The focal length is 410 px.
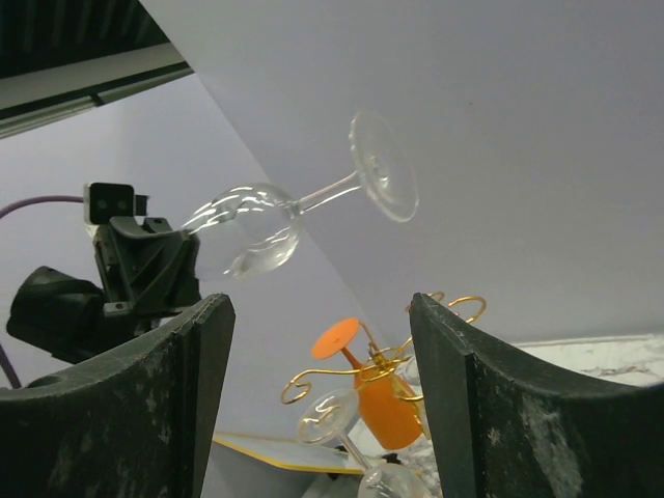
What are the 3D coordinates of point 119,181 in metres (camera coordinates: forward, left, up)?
(0.834, 0.445, 0.147)

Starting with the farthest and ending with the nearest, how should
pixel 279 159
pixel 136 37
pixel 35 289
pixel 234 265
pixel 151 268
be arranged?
pixel 136 37 > pixel 279 159 > pixel 35 289 > pixel 151 268 > pixel 234 265

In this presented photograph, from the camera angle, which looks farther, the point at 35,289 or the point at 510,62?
the point at 510,62

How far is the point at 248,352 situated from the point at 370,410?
1.476ft

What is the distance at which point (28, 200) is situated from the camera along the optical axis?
0.725m

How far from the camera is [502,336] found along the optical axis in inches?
35.49

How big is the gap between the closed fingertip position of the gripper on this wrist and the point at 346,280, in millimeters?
973

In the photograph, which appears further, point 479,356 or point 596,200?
point 596,200

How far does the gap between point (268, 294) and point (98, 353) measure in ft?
1.921

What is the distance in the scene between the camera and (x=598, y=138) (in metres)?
0.579

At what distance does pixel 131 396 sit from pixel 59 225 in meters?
0.831

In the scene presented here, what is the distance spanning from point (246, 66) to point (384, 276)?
57.7 cm

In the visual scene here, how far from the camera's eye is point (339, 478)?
828 mm

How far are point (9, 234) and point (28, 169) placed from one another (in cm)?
12.8

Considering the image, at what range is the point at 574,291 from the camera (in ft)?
2.413

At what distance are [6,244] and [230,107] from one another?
0.544 metres

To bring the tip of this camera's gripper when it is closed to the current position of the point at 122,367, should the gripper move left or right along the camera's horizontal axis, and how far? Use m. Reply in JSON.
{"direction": "left", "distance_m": 0.037}

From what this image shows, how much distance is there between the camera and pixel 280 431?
90.9 cm

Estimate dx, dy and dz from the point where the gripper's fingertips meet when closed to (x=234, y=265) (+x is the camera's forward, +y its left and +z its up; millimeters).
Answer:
(153, 69, 10)

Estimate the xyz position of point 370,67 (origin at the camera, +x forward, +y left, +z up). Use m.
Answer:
(0.712, -0.063, 0.324)

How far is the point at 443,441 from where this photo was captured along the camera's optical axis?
0.342ft

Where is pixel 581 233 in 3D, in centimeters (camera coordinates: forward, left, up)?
(66.8, -40.8, 3.0)

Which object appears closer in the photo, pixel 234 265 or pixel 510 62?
pixel 234 265

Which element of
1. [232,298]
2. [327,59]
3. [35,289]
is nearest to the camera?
[35,289]

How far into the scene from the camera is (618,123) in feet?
1.821

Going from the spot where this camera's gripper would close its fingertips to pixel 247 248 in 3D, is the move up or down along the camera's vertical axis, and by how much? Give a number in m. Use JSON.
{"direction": "up", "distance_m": 0.022}

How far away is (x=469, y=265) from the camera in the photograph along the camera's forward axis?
2.759 ft
